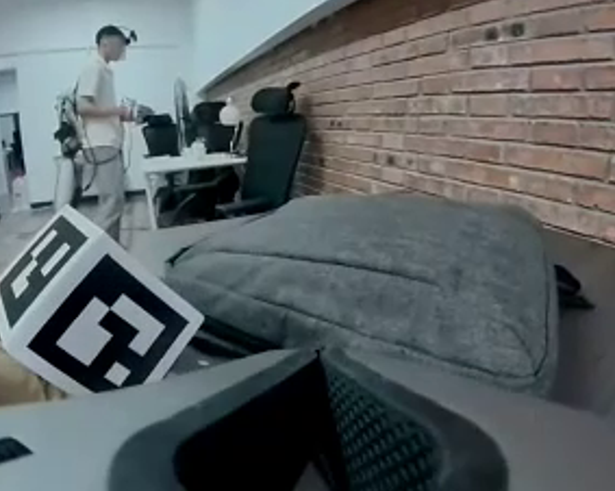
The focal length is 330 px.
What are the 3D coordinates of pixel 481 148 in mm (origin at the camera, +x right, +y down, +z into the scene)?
(438, -232, 734)

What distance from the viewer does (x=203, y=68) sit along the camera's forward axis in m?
3.176

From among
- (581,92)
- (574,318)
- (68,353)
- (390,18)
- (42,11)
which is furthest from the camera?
(42,11)

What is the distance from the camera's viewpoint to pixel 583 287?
39.8 centimetres

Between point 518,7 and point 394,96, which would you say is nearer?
point 518,7

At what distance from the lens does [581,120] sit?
497mm

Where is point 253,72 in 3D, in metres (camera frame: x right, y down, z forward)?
(-0.409, -1.244, 2.154)

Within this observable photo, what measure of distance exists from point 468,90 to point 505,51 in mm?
141

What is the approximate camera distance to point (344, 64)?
1168 millimetres

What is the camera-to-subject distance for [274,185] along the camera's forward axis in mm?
1506

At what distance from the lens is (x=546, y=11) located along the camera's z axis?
18.70 inches

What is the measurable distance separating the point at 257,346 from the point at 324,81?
1347mm

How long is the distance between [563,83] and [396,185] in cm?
61.4

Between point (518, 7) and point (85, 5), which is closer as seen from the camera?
point (518, 7)

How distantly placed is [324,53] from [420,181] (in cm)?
77.6

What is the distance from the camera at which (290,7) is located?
118.3cm

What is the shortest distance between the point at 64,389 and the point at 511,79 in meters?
0.861

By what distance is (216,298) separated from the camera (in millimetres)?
293

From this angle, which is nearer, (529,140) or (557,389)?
(557,389)

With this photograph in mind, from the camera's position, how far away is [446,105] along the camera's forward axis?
2.610 ft

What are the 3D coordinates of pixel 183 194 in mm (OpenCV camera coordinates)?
(-722, -282, 1831)

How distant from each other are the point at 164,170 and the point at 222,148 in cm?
44.1

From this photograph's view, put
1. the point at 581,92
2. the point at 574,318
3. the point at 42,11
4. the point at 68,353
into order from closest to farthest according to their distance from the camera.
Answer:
1. the point at 68,353
2. the point at 574,318
3. the point at 581,92
4. the point at 42,11
